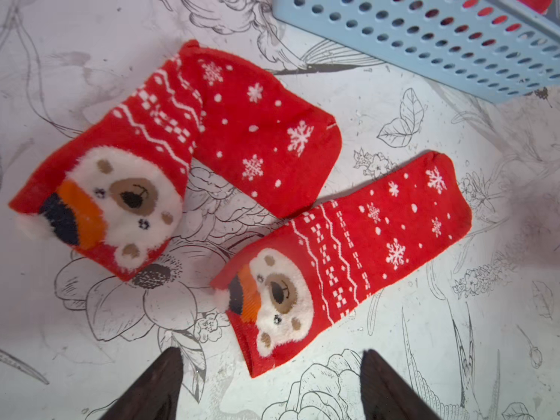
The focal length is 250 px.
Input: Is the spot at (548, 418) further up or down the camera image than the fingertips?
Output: Down.
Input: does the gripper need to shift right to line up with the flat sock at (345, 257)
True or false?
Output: True.
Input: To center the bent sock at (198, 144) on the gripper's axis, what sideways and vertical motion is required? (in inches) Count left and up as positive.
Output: 2.0, 2.1
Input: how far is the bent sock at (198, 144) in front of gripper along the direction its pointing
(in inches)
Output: 4.3
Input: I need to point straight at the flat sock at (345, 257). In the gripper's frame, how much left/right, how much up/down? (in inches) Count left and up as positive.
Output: -2.2, -1.0
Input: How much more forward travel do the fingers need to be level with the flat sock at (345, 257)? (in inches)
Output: 3.9
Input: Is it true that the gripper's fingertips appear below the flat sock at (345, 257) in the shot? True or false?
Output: True.
